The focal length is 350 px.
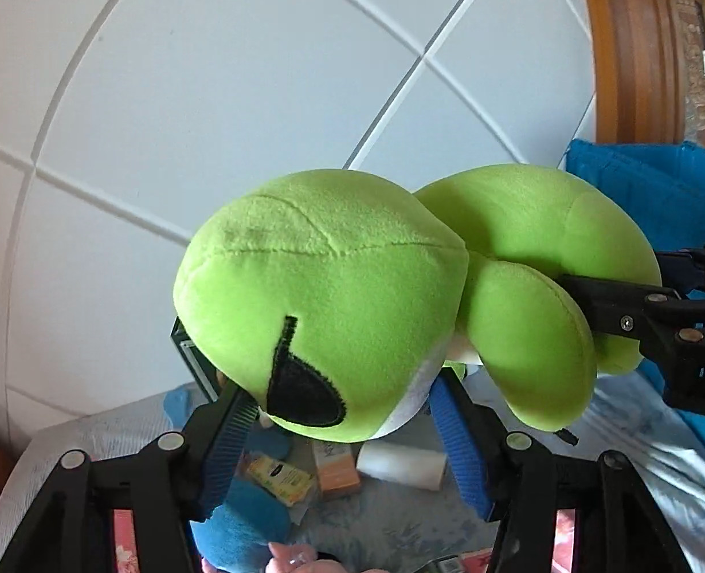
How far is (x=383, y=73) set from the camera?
444 mm

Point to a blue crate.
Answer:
(686, 204)

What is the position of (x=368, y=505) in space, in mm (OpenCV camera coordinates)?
(22, 274, 380)

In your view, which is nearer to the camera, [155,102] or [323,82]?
[155,102]

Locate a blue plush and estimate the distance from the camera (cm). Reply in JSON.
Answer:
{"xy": [239, 519], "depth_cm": 30.1}

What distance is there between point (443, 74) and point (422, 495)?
608mm

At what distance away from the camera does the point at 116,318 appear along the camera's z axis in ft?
1.497

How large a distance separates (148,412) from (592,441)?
2.383ft

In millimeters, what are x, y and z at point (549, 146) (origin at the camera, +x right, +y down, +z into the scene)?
(422, -294, 622)

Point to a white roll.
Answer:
[400,462]

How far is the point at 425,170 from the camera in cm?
54.4

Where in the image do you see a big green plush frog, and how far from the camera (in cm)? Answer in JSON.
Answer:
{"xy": [343, 307], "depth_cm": 9.7}

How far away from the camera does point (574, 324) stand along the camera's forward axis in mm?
102

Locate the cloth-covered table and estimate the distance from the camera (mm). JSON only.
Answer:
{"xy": [400, 531], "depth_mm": 344}

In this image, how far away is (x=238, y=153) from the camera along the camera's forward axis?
1.403 feet

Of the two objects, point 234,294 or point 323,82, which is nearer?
point 234,294

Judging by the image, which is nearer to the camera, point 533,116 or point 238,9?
point 238,9

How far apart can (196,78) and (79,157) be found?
0.617 feet

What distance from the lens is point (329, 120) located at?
45.2cm

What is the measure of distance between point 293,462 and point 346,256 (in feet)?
1.376

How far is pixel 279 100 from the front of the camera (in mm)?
414

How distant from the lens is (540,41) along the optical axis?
495 mm
